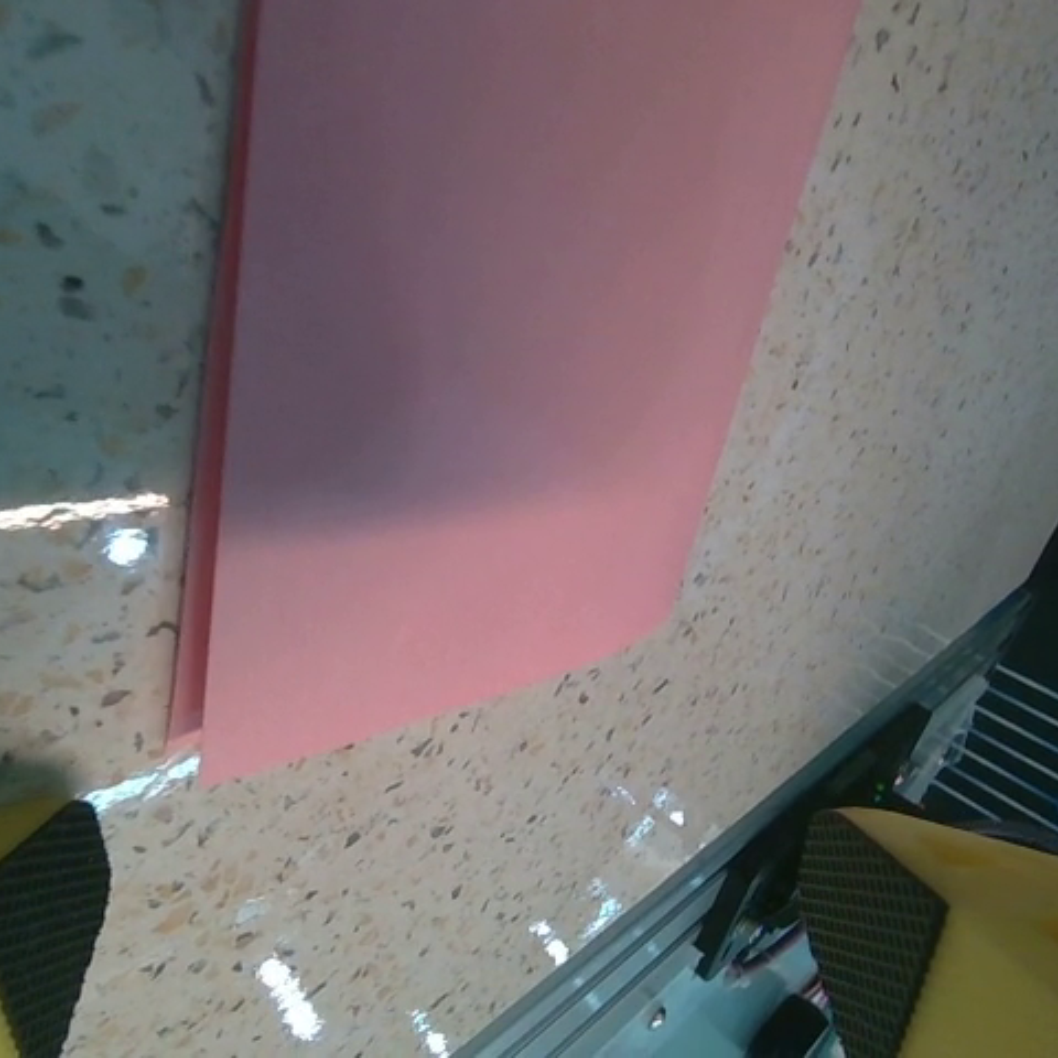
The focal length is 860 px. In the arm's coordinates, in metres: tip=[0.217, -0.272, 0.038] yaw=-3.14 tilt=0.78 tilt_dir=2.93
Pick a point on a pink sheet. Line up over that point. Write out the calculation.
Pink sheet: at (512, 210)
Where the gripper would land: (296, 699)
Error right in the image ≈ 0.037 m
Error up in the image ≈ 0.055 m
Image right, in the arm's axes = (cos(yaw), sin(yaw)) = (cos(-3.14), sin(-3.14)) = (-1.000, -0.002)
Image up, in the arm's axes = (-sin(yaw), cos(yaw)) = (0.002, -1.000)
Move = error right · image right + error up · image up = 0.037 · (-1.000, -0.002) + 0.055 · (0.002, -1.000) = (-0.037, -0.055) m
Target = tip + move = (0.217, -0.272) + (-0.037, -0.055) = (0.180, -0.327) m
Distance to move = √((-0.037)² + (-0.055)²) = 0.066 m
Already lined up (within 0.02 m)? 0.066 ≥ 0.02, so no
